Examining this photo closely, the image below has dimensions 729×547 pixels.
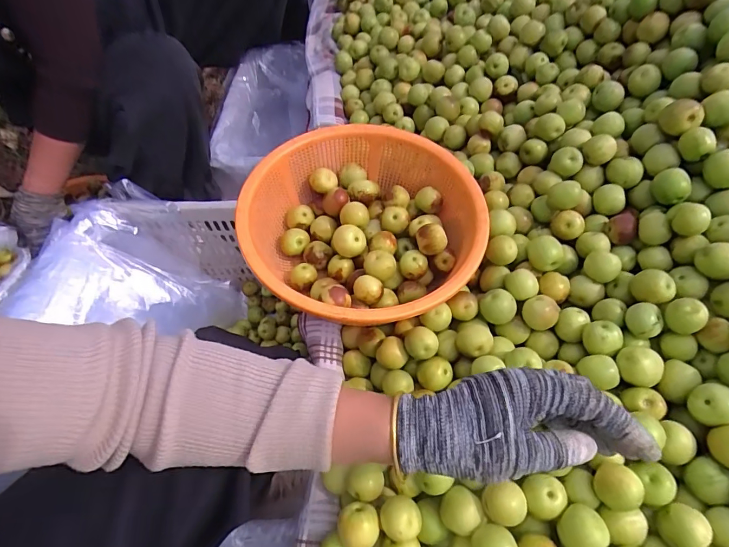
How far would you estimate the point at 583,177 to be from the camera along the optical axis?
1.574 feet

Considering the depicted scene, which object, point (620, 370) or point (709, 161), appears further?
point (709, 161)

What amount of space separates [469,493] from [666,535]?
0.477ft

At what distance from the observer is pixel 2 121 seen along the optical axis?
1.501 metres

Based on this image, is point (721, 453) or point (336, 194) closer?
point (721, 453)

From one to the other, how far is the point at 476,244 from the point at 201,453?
30.5cm

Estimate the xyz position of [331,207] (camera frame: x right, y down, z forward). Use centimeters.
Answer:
(-4.1, -8.1, 52.2)

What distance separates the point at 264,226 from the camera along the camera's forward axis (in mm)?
501

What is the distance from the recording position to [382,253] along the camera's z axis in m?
0.458

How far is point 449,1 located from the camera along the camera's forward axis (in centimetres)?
71.7

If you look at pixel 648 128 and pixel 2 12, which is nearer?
pixel 648 128

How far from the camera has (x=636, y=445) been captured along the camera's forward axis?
24.8cm

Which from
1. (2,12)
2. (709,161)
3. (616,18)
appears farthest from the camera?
(2,12)

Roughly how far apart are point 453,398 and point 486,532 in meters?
0.136

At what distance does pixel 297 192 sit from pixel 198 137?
1.054 feet

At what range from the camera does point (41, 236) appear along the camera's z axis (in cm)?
78.9

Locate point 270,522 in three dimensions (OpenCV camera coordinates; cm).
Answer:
(-11.3, 30.1, 50.9)

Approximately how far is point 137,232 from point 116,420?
2.099 feet

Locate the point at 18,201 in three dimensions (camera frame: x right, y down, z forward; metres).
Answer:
(-0.629, -0.131, 0.768)

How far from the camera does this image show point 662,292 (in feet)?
1.292

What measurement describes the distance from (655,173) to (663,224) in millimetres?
64

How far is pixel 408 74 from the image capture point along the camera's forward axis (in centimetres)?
65.7

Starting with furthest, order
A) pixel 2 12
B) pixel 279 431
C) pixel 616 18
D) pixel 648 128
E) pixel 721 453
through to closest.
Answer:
1. pixel 2 12
2. pixel 616 18
3. pixel 648 128
4. pixel 721 453
5. pixel 279 431
